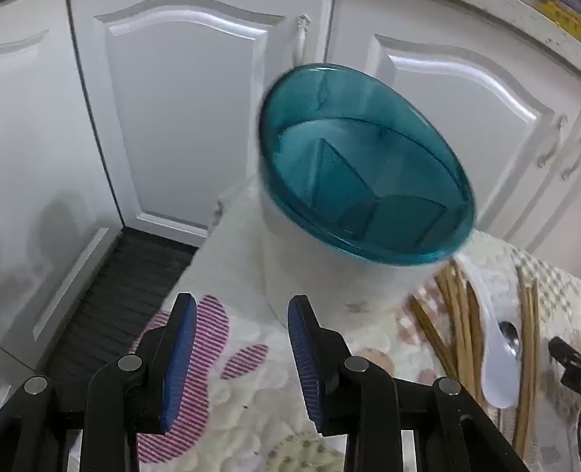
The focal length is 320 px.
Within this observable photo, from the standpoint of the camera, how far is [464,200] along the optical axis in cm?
15.3

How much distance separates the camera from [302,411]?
0.179 m

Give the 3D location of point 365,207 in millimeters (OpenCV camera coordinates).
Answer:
(41, -15, 172)

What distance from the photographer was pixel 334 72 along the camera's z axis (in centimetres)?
17.3

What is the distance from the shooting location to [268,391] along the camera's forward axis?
0.184 m

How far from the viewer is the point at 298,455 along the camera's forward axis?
15.9cm

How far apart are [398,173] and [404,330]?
0.384 ft

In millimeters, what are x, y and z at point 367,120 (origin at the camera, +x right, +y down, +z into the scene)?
(52, -74, 195)

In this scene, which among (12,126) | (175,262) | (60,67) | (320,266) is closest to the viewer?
(320,266)

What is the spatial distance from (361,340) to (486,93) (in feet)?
1.329

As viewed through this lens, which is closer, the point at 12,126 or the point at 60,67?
the point at 12,126

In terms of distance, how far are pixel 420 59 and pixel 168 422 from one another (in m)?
0.473

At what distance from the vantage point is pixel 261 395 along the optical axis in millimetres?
182

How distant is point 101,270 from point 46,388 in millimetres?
811

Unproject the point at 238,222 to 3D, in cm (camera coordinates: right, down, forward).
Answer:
(-4.5, -1.2, 27.5)

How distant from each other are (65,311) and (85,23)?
628 mm

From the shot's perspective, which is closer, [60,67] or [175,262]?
[60,67]

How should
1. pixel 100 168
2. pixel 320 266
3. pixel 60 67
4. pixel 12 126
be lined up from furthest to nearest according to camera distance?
pixel 100 168
pixel 60 67
pixel 12 126
pixel 320 266

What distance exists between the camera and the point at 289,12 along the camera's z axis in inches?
13.95

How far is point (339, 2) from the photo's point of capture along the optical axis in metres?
0.335

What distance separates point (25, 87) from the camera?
1.103ft

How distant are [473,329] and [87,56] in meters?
0.689

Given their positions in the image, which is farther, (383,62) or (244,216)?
(383,62)
